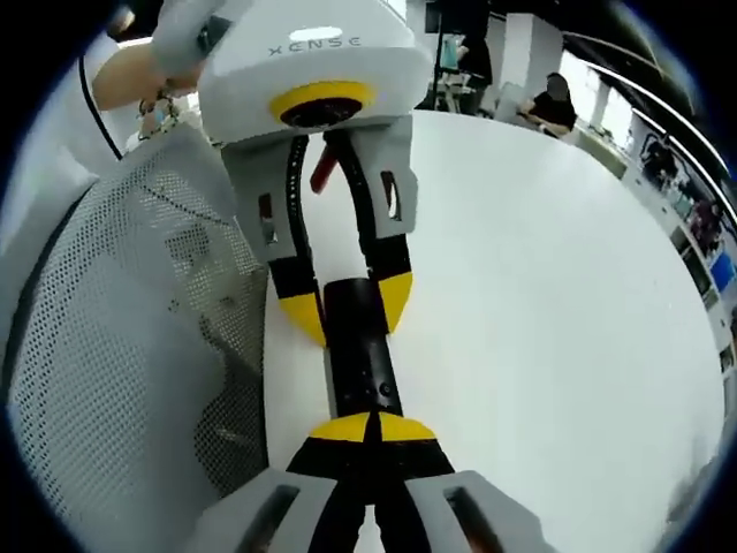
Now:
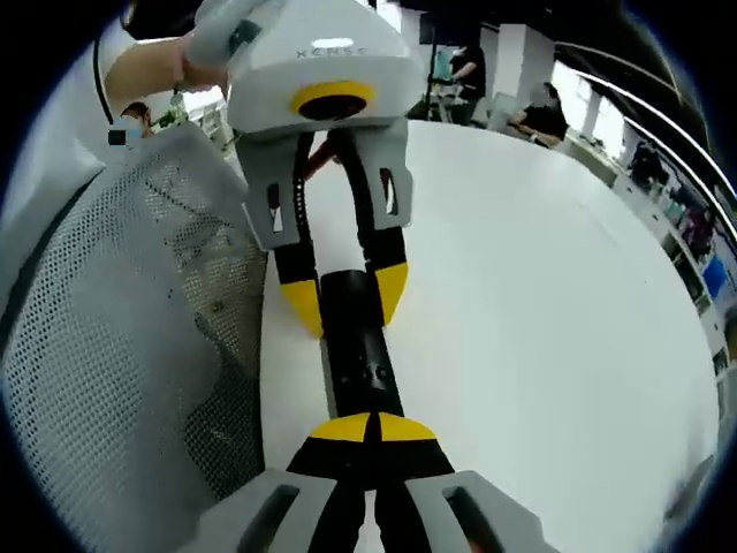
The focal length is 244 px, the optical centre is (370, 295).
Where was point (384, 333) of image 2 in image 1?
[388, 342]
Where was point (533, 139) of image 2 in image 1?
[542, 129]
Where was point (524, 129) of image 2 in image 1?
[533, 118]
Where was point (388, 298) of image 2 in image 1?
[392, 308]
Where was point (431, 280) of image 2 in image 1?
[436, 282]
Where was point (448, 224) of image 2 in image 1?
[455, 221]
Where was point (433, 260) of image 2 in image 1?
[439, 261]
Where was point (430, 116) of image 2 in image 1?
[437, 106]
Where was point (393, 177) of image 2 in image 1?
[396, 181]
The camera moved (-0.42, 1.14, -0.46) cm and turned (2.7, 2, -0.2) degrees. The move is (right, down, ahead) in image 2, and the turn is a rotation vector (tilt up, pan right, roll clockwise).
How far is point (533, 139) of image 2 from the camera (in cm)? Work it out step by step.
In image 1: (542, 129)
Lens distortion: too large to triangulate
Estimated depth ≈ 129.0 cm
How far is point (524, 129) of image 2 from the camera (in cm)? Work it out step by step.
In image 1: (533, 118)
Lens distortion: too large to triangulate
Estimated depth ≈ 127.5 cm
